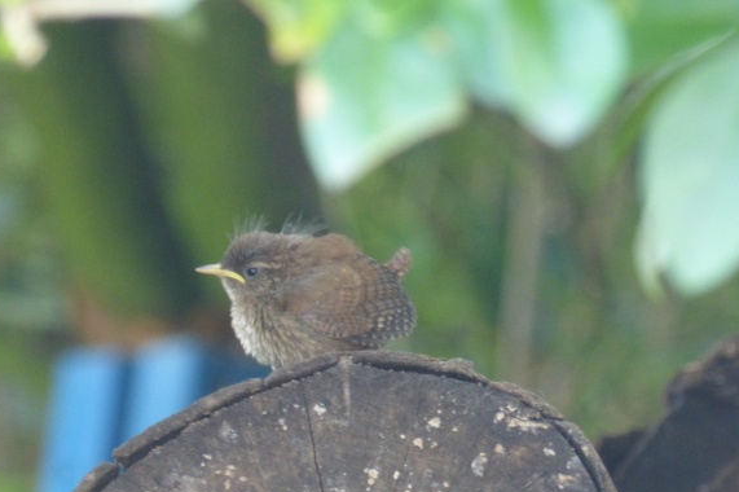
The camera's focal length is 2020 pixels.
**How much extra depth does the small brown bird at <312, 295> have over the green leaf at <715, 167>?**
Around 27.1 cm, I think.

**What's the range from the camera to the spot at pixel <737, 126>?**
Close to 56.8 cm.

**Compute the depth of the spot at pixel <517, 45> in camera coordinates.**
The spot at pixel <517, 45> sits about 54.2 cm away.

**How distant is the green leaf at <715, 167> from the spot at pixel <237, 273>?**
Estimated: 37.5 cm.

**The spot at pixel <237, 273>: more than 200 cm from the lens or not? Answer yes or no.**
No.

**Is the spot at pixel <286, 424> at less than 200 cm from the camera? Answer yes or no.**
Yes.

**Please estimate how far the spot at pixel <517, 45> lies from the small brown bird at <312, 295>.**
Somewhere around 30.3 cm.

